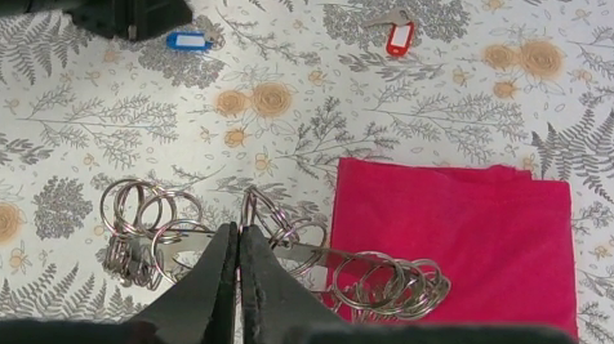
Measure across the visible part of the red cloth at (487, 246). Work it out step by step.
Actual size ≈ 20.3 cm
Edge pixels: (332, 232), (572, 254)
Size in pixels = √((572 − 332)² + (254 − 232)²) = 241 px
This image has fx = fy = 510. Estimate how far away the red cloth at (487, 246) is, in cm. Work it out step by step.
Depth = focal length × actual size ÷ size in pixels = 510 × 20.3 ÷ 241 = 43.0 cm
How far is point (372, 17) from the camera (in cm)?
54.2
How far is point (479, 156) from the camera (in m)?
0.482
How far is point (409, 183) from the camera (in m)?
0.450
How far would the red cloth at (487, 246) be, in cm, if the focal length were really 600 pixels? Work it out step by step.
Depth = focal length × actual size ÷ size in pixels = 600 × 20.3 ÷ 241 = 50.5 cm
